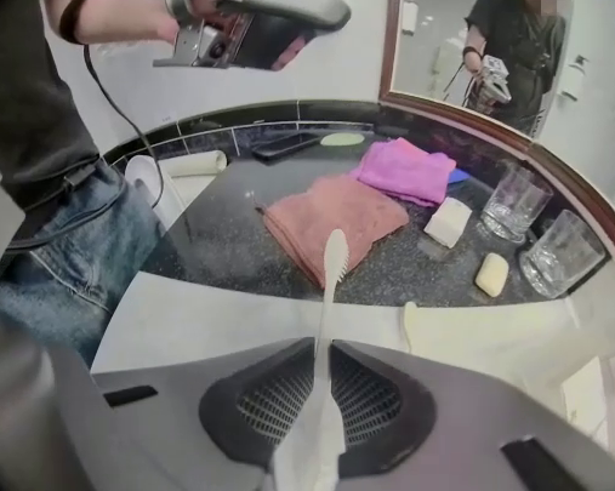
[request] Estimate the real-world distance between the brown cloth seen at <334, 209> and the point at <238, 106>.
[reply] approx. 55.0 cm
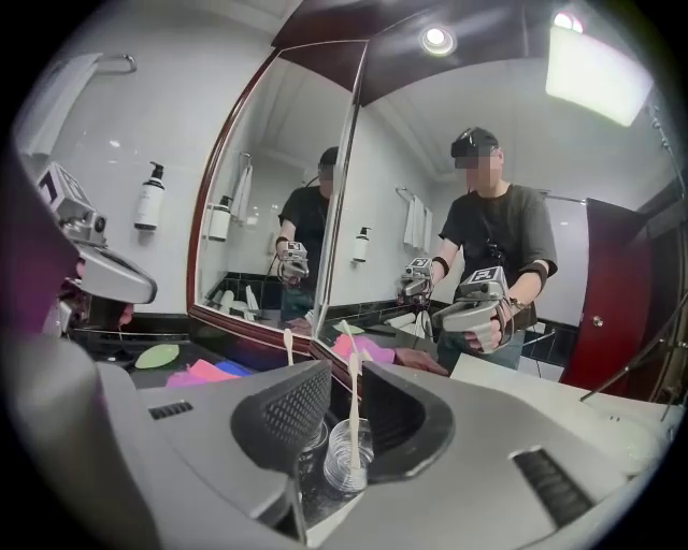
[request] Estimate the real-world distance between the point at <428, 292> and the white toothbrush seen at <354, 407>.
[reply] approx. 43.1 cm
